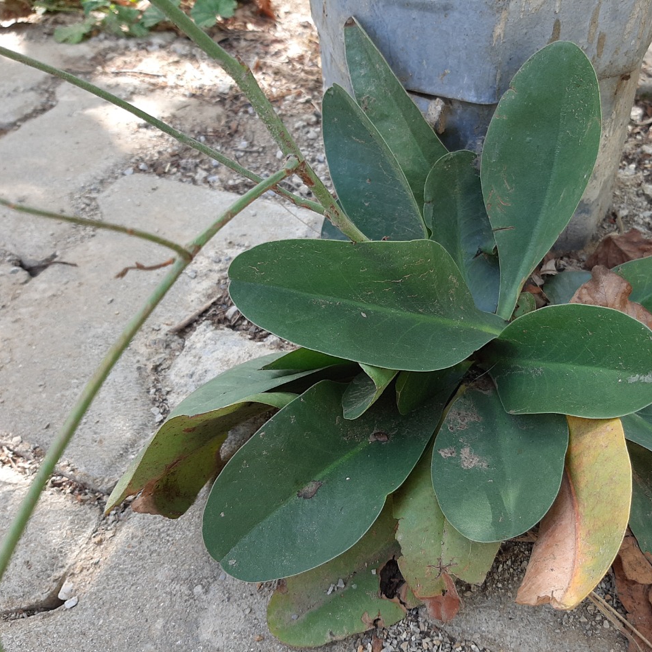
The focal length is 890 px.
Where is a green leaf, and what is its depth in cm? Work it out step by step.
Pixel: (538, 158)
Edge pixels: (502, 315), (567, 43)
Size in the image = sqrt((567 - 502)**2 + (315 - 43)**2) = 280 px
Physical size ~ 15.4 cm
Distance from the camera = focal length * physical size / size in the image = 890 * 15.4 / 280 = 49.0 cm
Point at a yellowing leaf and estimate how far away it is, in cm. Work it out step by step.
Pixel: (582, 517)
Edge pixels: (552, 606), (613, 420)
Size in the image = sqrt((613 - 552)**2 + (606 - 420)**2) = 196 px
Physical size ~ 9.0 cm
Distance from the camera = focal length * physical size / size in the image = 890 * 9.0 / 196 = 40.9 cm
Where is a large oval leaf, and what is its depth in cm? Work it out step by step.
Pixel: (364, 300)
Edge pixels: (228, 274), (502, 326)
Size in the image = sqrt((502 - 228)**2 + (326 - 274)**2) = 279 px
Physical size ~ 13.5 cm
Distance from the camera = focal length * physical size / size in the image = 890 * 13.5 / 279 = 43.1 cm
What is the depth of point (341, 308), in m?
0.429
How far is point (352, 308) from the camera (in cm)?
43.1
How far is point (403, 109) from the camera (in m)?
0.533
